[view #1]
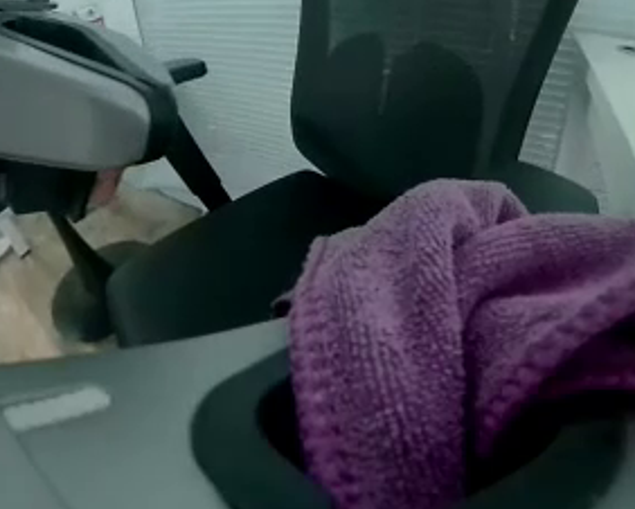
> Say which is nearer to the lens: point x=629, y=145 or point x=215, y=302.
point x=629, y=145
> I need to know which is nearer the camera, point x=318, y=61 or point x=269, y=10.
point x=318, y=61
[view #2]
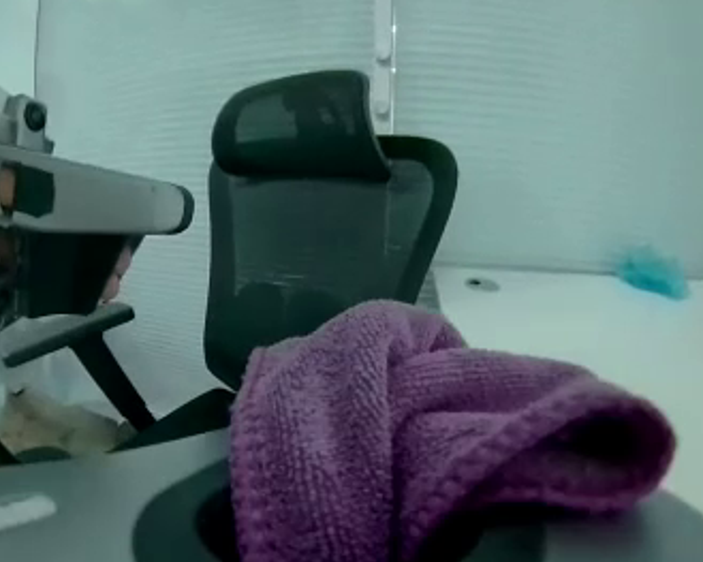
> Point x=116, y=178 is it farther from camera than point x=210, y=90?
No.
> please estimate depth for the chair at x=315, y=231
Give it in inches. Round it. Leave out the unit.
23
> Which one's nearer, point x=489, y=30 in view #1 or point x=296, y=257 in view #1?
point x=489, y=30 in view #1
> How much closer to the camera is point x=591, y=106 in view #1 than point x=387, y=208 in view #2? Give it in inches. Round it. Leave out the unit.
10
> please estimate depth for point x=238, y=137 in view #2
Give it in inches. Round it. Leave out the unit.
22
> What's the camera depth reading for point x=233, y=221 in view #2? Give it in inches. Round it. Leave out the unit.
26
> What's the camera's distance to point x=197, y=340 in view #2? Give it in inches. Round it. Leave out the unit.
37
